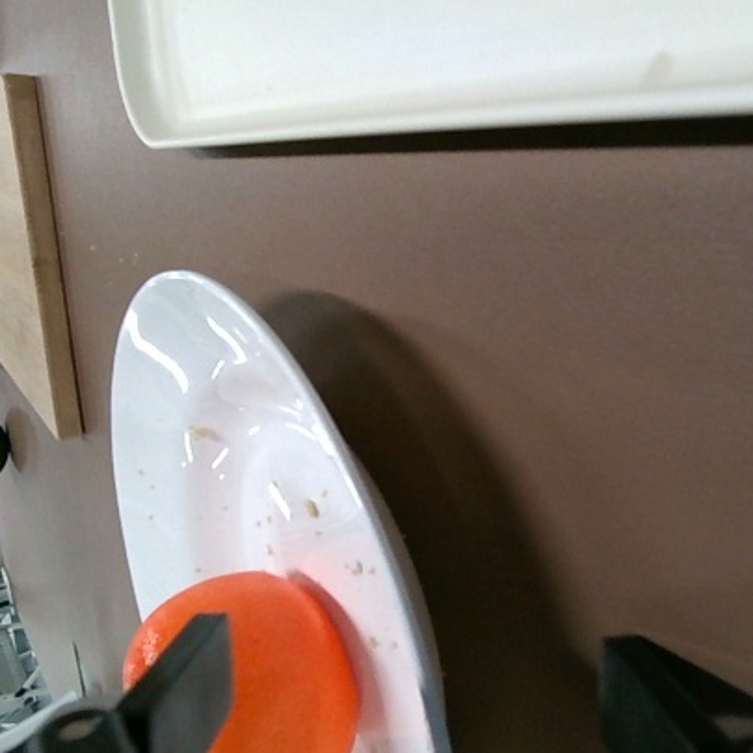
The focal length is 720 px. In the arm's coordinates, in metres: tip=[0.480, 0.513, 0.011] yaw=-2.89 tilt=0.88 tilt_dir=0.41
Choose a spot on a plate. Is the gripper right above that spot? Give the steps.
Plate: pixel (238, 476)
Going straight down, the gripper lands at: (480, 613)
Error right in the picture ≈ -0.110 m
Error up in the picture ≈ 0.007 m
Picture right, in the arm's axes = (cos(yaw), sin(yaw)) = (cos(-2.89), sin(-2.89)) = (-0.969, -0.249)
Picture up, in the arm's axes = (-sin(yaw), cos(yaw)) = (0.249, -0.969)
Move = error right · picture right + error up · picture up = -0.110 · (-0.969, -0.249) + 0.007 · (0.249, -0.969) = (0.108, 0.021) m
New position = tip + move = (0.480, 0.513) + (0.108, 0.021) = (0.588, 0.534) m
Distance to move = √(0.108² + 0.021²) = 0.110 m
Lined up (within 0.02 m)? 0.110 ≥ 0.02, so no
